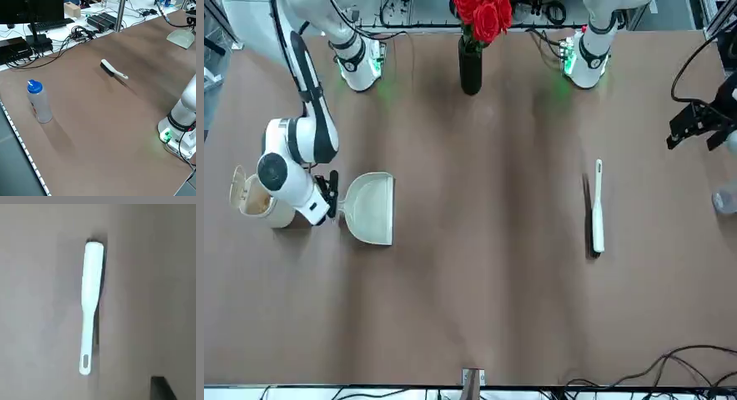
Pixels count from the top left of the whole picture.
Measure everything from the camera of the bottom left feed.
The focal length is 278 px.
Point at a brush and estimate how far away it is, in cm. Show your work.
Location: (91, 301)
Edge pixels: (84, 374), (95, 241)
Apparent size = √((95 − 84)² + (374 − 241)²) = 133 px
True size ≈ 27.5 cm
Depth = focal length × true size / apparent size = 278 × 27.5 / 133 = 57.5 cm
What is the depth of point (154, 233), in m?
0.613
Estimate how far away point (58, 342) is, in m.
0.648
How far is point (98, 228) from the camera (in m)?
0.611
